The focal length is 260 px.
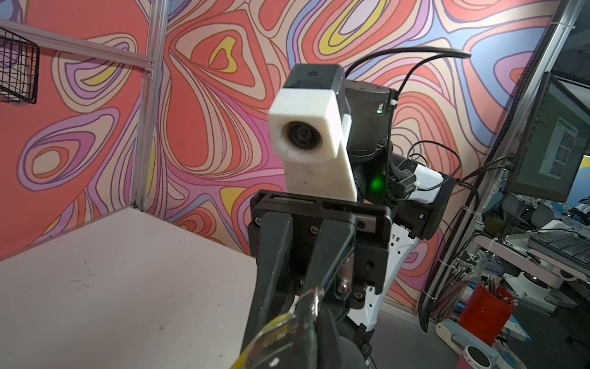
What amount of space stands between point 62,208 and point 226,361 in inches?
23.38

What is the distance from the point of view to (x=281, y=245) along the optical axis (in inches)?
6.03

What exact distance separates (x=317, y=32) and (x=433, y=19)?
0.29 metres

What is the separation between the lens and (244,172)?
2.796 feet

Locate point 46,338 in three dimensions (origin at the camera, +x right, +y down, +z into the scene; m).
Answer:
(-0.436, 0.254, 0.499)

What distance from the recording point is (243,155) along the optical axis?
838 millimetres

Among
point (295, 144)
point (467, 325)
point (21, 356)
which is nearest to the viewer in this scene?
point (295, 144)

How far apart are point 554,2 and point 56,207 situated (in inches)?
51.80

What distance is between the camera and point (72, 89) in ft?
2.20

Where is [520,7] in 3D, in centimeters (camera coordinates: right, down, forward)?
(53.7, -39.1, 56.9)

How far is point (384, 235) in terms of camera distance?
0.17m

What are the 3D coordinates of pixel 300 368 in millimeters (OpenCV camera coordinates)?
(2, 44, 67)

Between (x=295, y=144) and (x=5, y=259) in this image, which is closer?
(x=295, y=144)

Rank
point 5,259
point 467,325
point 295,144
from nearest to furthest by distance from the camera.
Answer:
1. point 295,144
2. point 5,259
3. point 467,325

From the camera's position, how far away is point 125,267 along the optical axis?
26.96 inches

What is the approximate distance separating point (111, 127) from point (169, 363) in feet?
2.07

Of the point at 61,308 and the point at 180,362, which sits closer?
the point at 180,362

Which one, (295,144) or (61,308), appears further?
(61,308)

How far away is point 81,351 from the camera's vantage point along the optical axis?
49.3cm

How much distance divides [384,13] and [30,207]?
0.98 m

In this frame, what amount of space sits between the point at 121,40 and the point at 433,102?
0.86 m

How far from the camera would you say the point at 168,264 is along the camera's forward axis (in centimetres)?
73.2

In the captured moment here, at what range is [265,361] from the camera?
0.07 m
